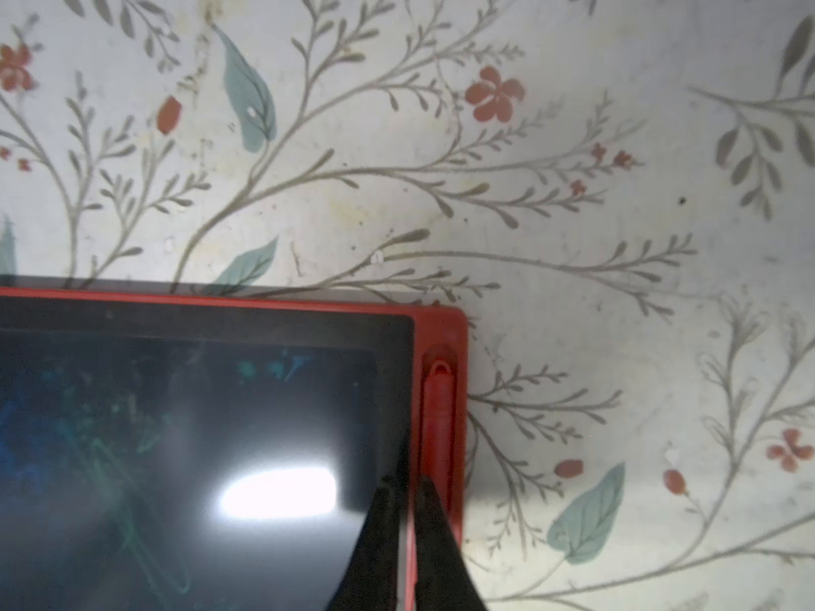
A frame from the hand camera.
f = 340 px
Tell me how much farther the gripper must advance to line up with the red stylus at (437, 409). Reply in plain English.
About 0.013 metres along the axis.
How far is the red-framed writing tablet at (200, 303) from the fingertips, broken down into sideways, up-down and forward-back? Reply in plain English.
To get to the red-framed writing tablet at (200, 303): 0.062 metres left, 0.042 metres up and 0.026 metres forward.
How far vertically does the red stylus at (437, 409) sit from the gripper's forward line, in the gripper's own frame? Reply in plain English.
That's 0.018 metres up, gripper frame.
